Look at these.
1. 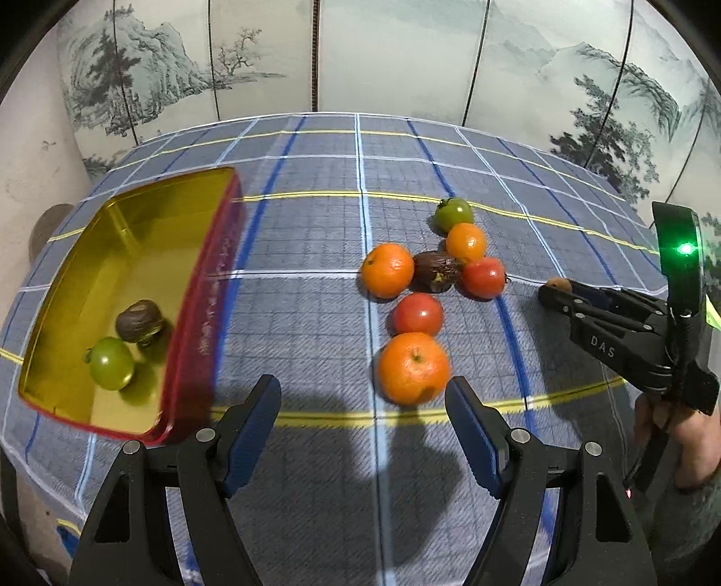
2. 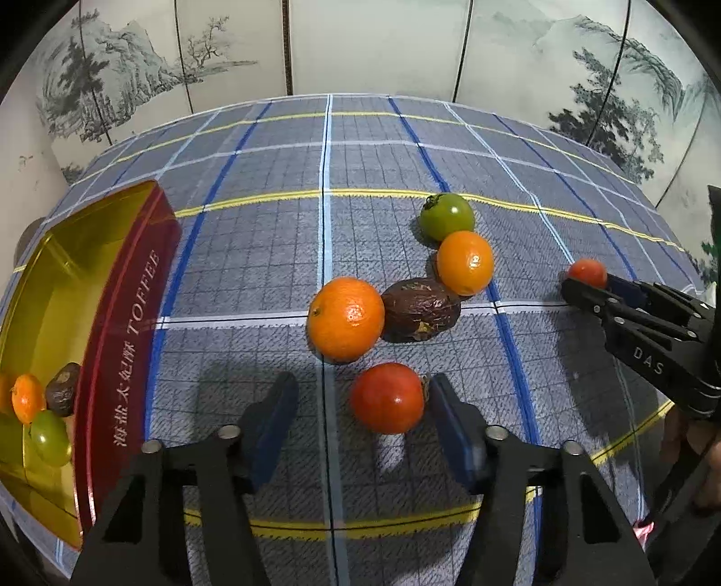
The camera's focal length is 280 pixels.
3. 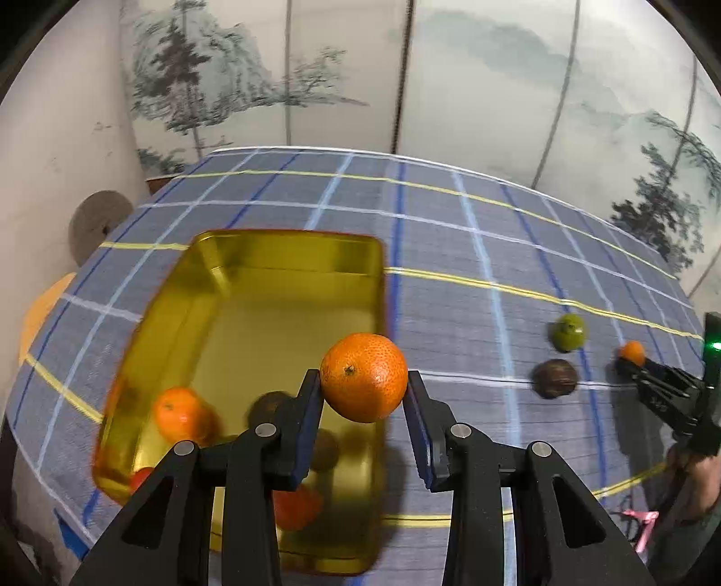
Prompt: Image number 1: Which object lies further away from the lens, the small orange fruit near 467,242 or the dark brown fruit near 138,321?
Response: small orange fruit

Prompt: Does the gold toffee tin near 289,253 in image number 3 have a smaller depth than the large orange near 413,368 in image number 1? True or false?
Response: False

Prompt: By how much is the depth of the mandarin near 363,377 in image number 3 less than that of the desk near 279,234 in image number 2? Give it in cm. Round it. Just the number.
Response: 8

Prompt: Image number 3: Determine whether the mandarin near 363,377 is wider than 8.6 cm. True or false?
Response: False

